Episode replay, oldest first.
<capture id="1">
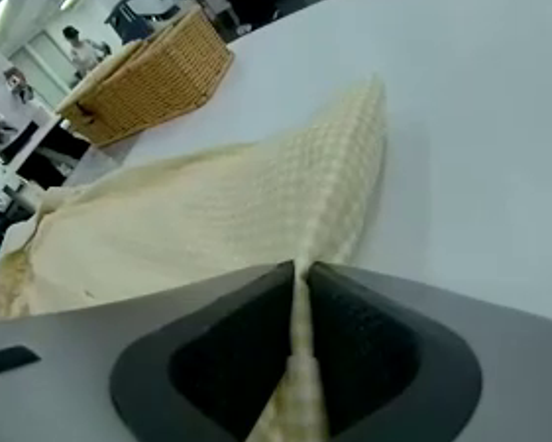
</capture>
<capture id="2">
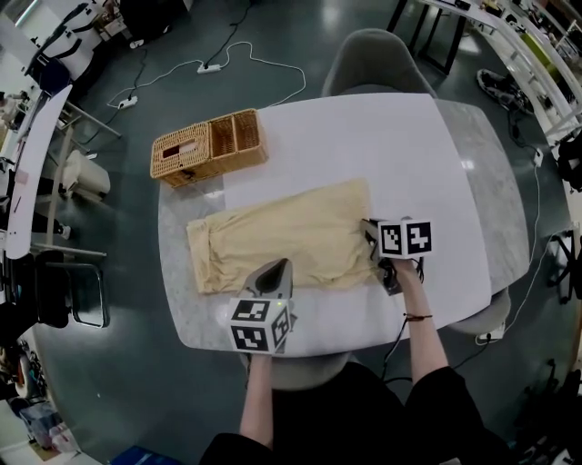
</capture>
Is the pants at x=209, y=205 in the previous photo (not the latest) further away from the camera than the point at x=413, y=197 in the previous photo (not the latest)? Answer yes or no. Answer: Yes.
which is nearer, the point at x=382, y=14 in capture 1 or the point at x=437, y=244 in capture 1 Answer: The point at x=437, y=244 in capture 1.
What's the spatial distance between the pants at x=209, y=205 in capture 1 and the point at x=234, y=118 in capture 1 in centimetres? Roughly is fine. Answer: 13 cm.
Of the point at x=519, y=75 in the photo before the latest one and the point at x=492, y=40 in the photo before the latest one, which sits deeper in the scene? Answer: The point at x=492, y=40 in the photo before the latest one.
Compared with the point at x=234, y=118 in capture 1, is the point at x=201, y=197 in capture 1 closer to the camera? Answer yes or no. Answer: Yes.
